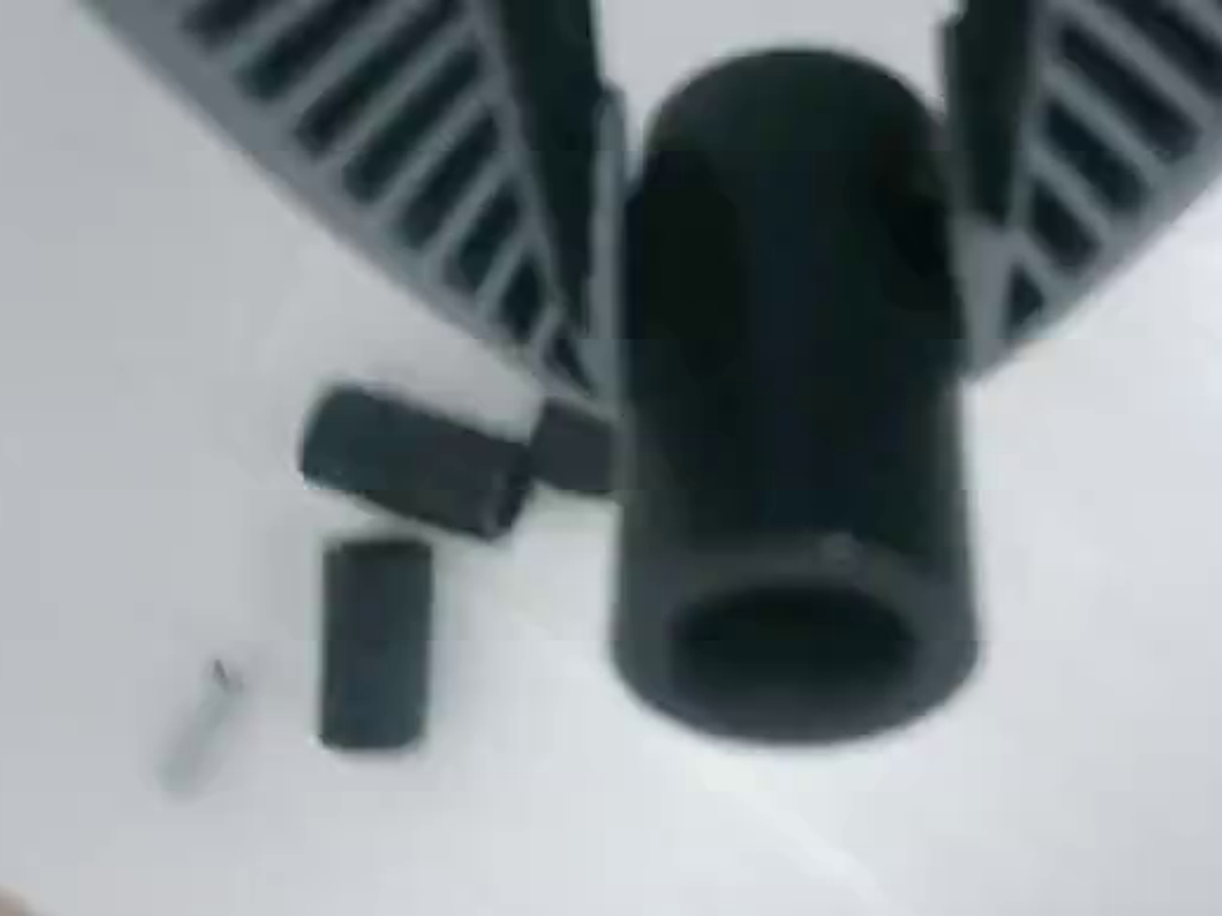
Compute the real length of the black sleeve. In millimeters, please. 78 mm
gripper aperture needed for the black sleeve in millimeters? 36 mm
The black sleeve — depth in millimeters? 103 mm
